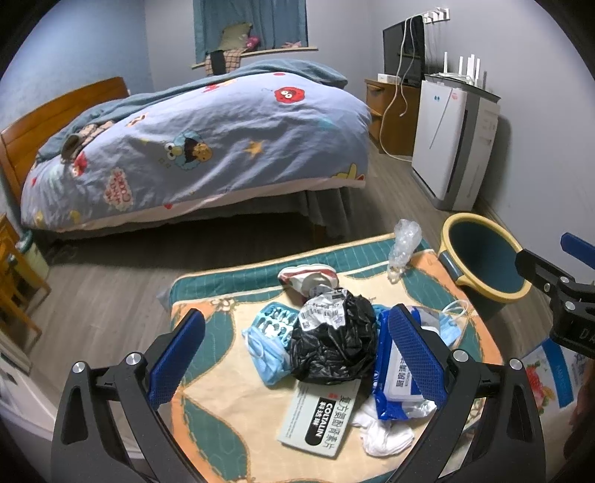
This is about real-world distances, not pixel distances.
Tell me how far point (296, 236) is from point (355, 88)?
2.624 meters

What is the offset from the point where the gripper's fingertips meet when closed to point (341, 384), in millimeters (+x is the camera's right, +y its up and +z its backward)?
(51, -127, -96)

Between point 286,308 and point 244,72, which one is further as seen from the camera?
point 244,72

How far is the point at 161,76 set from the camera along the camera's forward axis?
82.76 inches

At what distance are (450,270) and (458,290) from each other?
41mm

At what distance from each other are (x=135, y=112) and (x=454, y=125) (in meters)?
1.341

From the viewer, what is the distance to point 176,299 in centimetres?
36.9

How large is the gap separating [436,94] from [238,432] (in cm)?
124.2

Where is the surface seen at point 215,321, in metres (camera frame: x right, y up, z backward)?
(-0.133, -0.123, -0.340)

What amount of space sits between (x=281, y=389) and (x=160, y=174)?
25.37 inches

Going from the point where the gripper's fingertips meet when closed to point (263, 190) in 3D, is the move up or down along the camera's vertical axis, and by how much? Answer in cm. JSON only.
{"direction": "up", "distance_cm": 17.4}

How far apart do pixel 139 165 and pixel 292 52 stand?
2.668 m

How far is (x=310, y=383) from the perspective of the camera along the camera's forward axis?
0.710 ft

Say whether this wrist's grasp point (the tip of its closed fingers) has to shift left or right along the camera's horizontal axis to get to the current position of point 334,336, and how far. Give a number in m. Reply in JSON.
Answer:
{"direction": "right", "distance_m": 0.042}

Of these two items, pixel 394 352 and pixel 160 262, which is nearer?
pixel 394 352

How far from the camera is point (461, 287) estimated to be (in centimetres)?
34.2

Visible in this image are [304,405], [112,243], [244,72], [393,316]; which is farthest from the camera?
[112,243]

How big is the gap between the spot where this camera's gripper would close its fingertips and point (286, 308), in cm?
22.5

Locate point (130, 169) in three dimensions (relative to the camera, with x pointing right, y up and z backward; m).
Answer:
(-0.541, 0.247, -0.566)

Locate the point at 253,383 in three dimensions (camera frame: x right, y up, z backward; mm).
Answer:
(-60, -188, -266)

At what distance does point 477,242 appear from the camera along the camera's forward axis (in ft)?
1.551

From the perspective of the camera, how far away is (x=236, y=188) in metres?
0.559

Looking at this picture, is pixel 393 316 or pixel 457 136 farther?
pixel 457 136

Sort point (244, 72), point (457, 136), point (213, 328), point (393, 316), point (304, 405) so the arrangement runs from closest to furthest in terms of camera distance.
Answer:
point (393, 316) < point (304, 405) < point (213, 328) < point (244, 72) < point (457, 136)

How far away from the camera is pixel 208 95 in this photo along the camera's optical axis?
0.531 meters

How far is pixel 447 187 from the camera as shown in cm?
83.3

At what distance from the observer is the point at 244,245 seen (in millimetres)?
801
